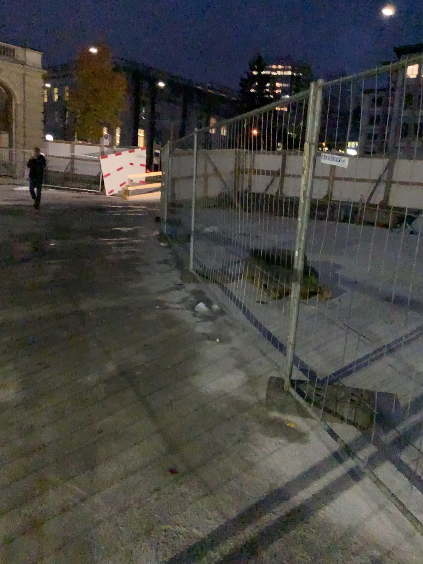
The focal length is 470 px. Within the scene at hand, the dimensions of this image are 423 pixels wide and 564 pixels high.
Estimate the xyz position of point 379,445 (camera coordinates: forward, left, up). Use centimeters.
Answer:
(259, -93, -94)

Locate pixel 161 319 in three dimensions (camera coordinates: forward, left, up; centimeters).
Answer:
(453, 48, -42)

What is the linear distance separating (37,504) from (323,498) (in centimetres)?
130

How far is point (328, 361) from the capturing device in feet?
12.3

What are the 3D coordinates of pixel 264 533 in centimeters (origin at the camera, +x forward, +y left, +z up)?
(198, -23, -109)

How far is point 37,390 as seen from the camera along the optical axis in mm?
3074

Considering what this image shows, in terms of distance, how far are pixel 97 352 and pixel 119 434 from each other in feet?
3.87

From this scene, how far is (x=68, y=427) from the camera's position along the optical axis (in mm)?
2654

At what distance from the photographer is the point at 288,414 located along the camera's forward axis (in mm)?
2920

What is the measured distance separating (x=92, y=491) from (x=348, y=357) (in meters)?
2.39

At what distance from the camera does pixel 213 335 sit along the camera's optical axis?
13.9 feet

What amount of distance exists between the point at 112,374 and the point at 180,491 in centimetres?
131

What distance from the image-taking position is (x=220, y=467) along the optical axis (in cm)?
239

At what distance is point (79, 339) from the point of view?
3.96m

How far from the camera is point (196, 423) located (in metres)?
2.78

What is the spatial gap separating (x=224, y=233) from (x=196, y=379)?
1.89 metres

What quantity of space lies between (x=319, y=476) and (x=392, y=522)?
1.30ft

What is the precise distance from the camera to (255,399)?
10.2 feet
